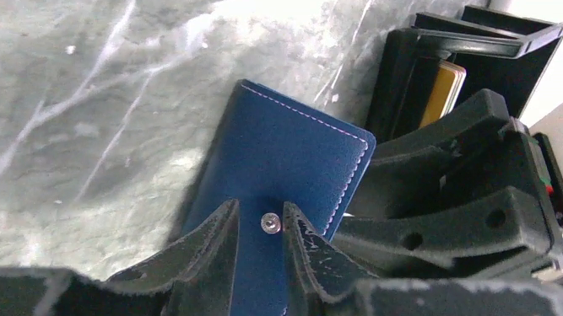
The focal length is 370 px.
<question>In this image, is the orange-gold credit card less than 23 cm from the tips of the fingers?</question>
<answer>yes</answer>
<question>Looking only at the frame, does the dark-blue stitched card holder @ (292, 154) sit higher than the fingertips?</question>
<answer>Yes.</answer>
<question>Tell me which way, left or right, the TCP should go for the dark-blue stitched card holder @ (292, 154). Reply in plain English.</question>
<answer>For the dark-blue stitched card holder, it's right.</answer>
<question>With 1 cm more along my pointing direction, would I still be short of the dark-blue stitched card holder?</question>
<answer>yes</answer>
